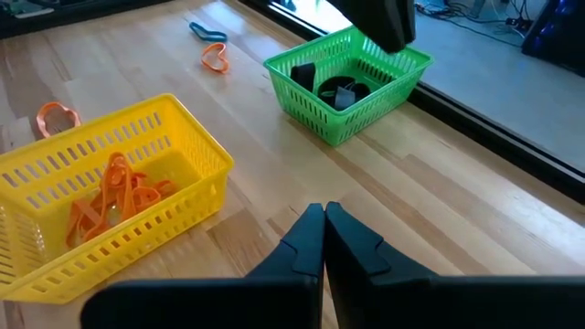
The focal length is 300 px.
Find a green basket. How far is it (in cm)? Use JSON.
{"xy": [344, 54], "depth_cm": 37.5}
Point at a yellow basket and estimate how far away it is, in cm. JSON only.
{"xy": [51, 170], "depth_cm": 22.9}
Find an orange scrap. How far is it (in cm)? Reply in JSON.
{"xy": [124, 193], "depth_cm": 23.0}
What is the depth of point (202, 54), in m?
0.407
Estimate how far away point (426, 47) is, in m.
2.194
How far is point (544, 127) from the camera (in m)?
1.615
